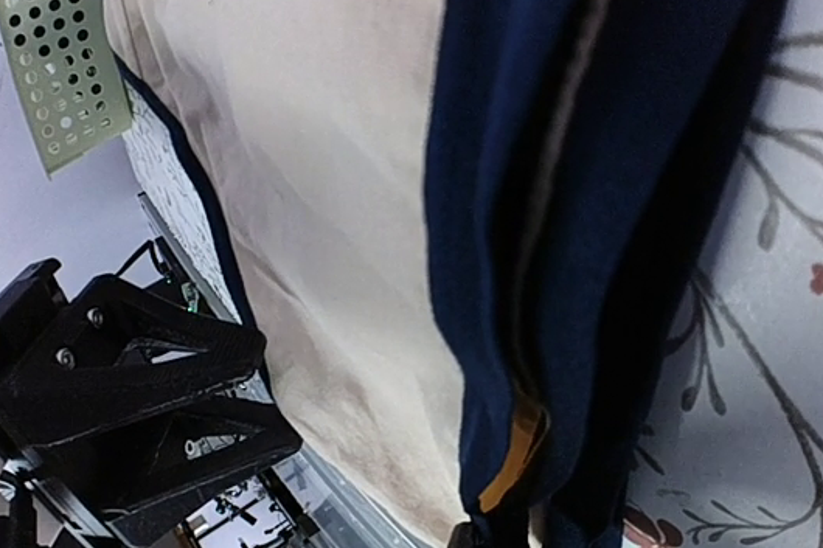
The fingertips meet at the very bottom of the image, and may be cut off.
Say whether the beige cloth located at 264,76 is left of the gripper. yes
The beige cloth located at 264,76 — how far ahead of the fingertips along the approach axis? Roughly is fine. about 4 cm
